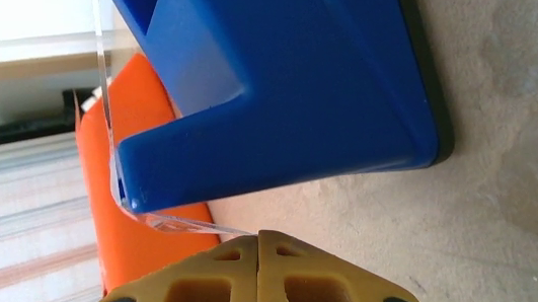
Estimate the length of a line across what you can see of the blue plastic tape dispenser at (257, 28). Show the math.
True size ≈ 7.4 cm
Edges: (136, 39), (418, 15)
Apparent size = √((418 - 136)² + (39 - 15)²) = 283 px
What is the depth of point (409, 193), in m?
0.103
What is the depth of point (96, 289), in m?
0.816
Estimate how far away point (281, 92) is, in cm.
7.4
